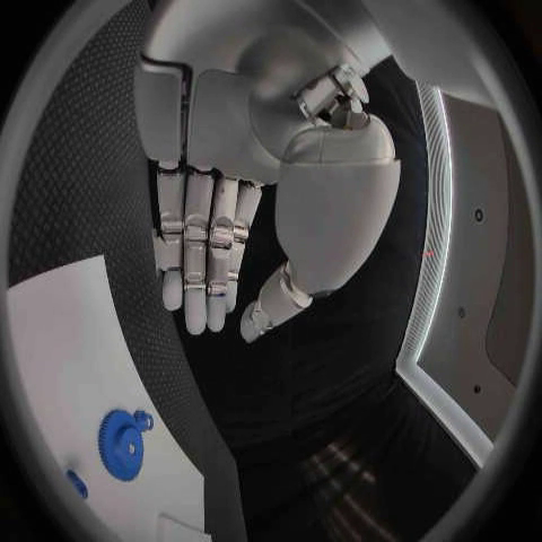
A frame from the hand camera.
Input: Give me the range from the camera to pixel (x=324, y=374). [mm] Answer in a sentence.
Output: I'd estimate 964 millimeters.
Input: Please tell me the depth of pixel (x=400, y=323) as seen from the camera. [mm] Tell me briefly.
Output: Estimated at 1184 millimeters.
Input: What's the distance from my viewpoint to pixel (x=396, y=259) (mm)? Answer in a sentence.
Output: I'd say 995 millimeters.
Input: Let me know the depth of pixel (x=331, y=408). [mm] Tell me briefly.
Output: Somewhere near 1077 millimeters.
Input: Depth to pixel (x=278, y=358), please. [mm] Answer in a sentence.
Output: It's about 829 millimeters away.
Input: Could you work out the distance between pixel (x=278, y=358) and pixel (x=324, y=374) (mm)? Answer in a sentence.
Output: I get 415 millimeters.
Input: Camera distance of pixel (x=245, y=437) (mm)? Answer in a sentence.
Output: I'd say 888 millimeters.
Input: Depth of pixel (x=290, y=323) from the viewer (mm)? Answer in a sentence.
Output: Pixel (x=290, y=323) sits about 808 millimeters away.
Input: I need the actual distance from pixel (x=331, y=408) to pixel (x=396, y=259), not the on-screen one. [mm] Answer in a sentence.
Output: The distance is about 1147 millimeters.
